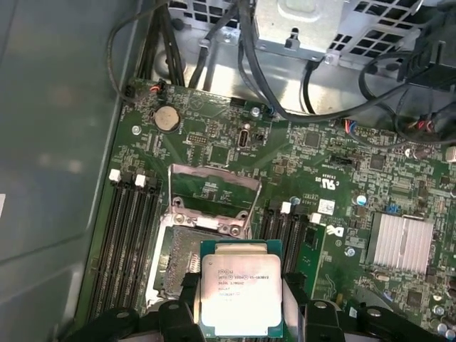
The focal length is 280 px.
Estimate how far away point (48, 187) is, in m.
0.164
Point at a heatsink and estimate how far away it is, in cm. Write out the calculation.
Pixel: (400, 245)
Opposite edges: (370, 237), (430, 248)
Span in pixels = sqrt((430 - 370)**2 + (248 - 237)**2) = 61 px
Actual span ~ 4.8 cm
Distance from the camera = focal length * actual span / span in pixels = 280 * 4.8 / 61 = 22.0 cm
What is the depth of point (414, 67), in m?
0.182
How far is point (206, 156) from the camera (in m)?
0.237
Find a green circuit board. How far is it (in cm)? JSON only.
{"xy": [311, 164], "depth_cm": 23.8}
